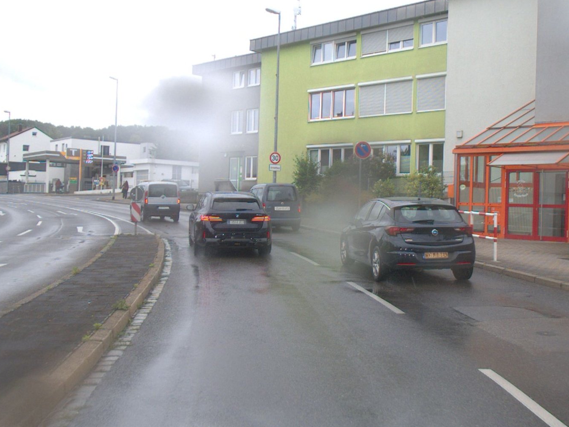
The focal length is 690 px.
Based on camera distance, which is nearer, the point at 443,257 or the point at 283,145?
the point at 443,257

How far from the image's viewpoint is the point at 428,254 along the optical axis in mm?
11360

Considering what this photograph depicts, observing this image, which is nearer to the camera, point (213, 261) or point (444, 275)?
point (444, 275)

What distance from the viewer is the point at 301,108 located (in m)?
42.0

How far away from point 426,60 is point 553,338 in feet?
97.5

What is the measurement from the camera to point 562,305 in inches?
374

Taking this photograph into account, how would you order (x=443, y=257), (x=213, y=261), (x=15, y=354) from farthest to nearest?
(x=213, y=261) → (x=443, y=257) → (x=15, y=354)

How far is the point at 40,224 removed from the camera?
99.5 ft

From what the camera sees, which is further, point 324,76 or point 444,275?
point 324,76

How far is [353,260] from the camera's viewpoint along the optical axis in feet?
47.7

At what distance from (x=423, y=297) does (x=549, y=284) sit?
215cm

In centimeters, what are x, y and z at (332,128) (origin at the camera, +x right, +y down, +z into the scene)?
(284, -476, 4006)

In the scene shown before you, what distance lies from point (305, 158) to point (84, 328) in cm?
3477

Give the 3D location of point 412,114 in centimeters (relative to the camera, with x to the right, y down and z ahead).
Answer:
(679, -501, 3591)

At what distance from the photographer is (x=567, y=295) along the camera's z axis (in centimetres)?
1035

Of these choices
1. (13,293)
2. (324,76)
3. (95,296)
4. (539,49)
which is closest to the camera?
(95,296)

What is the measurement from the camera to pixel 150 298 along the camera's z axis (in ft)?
32.8

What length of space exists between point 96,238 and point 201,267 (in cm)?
822

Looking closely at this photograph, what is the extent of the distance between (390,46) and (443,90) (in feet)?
14.7

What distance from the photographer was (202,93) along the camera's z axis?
2109 inches

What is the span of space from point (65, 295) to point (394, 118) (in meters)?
29.5

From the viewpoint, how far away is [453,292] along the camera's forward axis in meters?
11.1

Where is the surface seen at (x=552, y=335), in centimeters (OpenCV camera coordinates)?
(290, 126, 736)
